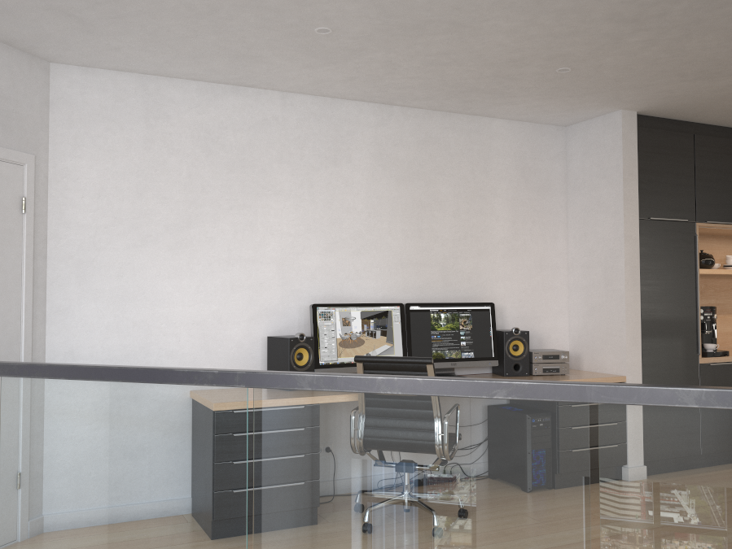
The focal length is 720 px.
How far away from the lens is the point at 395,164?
5155mm

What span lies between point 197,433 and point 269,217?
2.59 metres

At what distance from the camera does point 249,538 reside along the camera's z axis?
3.98 m

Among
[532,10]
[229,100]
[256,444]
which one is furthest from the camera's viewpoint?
[229,100]

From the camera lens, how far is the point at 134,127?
14.4 feet

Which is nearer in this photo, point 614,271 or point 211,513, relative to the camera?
point 211,513

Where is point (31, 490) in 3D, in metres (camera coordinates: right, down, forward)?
(-1.16, 0.75, 2.51)

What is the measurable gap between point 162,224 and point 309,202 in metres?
0.99

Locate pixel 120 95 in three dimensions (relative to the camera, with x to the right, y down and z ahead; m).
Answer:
(-1.49, -1.08, 4.34)

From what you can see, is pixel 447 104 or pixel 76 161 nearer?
pixel 76 161

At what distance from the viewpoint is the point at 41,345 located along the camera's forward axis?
4.09 metres

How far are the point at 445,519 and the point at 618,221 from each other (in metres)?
3.84

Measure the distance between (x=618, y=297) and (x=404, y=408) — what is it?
369 centimetres

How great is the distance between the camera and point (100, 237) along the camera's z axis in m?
4.27

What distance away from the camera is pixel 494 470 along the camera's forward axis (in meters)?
1.98

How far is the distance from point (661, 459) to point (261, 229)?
3.29 m

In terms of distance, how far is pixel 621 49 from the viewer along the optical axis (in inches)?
158

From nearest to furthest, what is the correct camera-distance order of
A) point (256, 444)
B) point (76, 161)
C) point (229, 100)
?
point (256, 444)
point (76, 161)
point (229, 100)

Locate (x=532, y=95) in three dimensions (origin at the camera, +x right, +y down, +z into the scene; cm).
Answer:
(113, -122, 492)

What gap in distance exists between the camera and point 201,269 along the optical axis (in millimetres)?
4528

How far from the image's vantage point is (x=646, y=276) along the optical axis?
536cm

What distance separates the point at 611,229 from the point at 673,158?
777 mm
